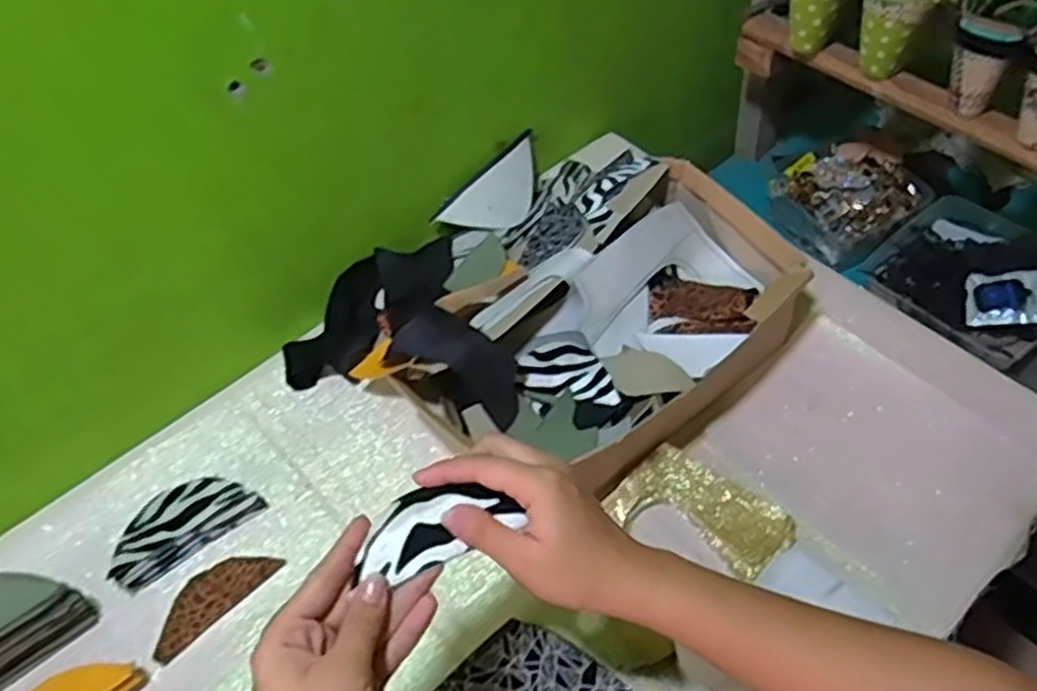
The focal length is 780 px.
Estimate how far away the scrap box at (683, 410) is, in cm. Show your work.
Edge pixels: (448, 448), (750, 210)
Real size ≈ 34.2 cm
Apparent size = √((750 - 448)² + (448 - 210)²) = 385 px
Depth = focal length · real size / apparent size = 780 · 34.2 / 385 = 69.3 cm
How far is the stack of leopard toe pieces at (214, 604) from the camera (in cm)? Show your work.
Edge pixels: (153, 659), (274, 557)
Real size ≈ 12.7 cm
Apparent size = √((274 - 153)² + (659 - 557)²) = 158 px
Depth = focal length · real size / apparent size = 780 · 12.7 / 158 = 62.7 cm
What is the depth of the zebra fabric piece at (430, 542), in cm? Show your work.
Edge pixels: (352, 584), (519, 503)
Real size ≈ 10.0 cm
Apparent size = √((519 - 352)² + (584 - 503)²) = 186 px
Depth = focal length · real size / apparent size = 780 · 10.0 / 186 = 41.9 cm
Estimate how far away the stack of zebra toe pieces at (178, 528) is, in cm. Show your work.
Edge pixels: (107, 579), (246, 487)
Real size ≈ 13.9 cm
Apparent size = √((246 - 107)² + (579 - 487)²) = 167 px
Depth = focal length · real size / apparent size = 780 · 13.9 / 167 = 64.9 cm
